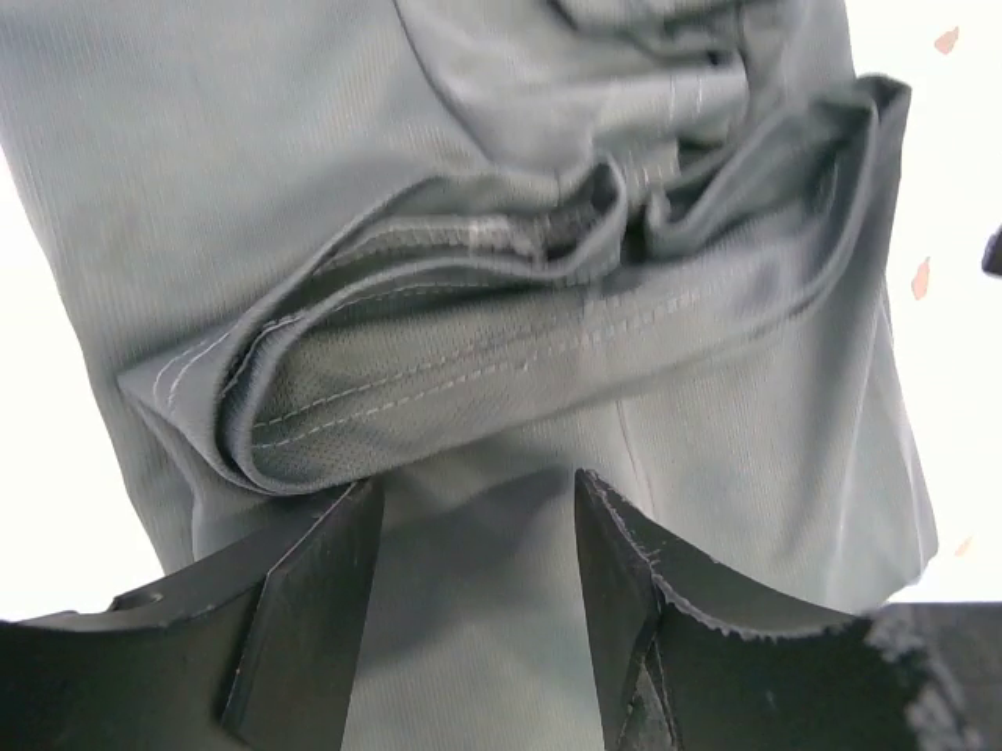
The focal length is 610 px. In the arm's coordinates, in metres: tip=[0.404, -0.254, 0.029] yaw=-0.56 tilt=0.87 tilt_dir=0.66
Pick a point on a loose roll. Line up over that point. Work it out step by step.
Loose roll: pixel (517, 313)
Going straight down, the gripper lands at: (466, 475)
Offset right in the image ≈ 0.005 m
Offset up in the image ≈ 0.040 m
Image right, in the arm's axes = (cos(yaw), sin(yaw)) = (cos(-0.56), sin(-0.56)) = (0.847, -0.531)
Image up, in the arm's axes = (-sin(yaw), cos(yaw)) = (0.531, 0.847)
Move = offset right × image right + offset up × image up = 0.005 × (0.847, -0.531) + 0.040 × (0.531, 0.847) = (0.025, 0.031) m
New position = tip + move = (0.404, -0.254) + (0.025, 0.031) = (0.429, -0.223) m
Distance to move = √(0.025² + 0.031²) = 0.040 m
Lined up before moving (within 0.02 m)? 0.040 ≥ 0.02, so no
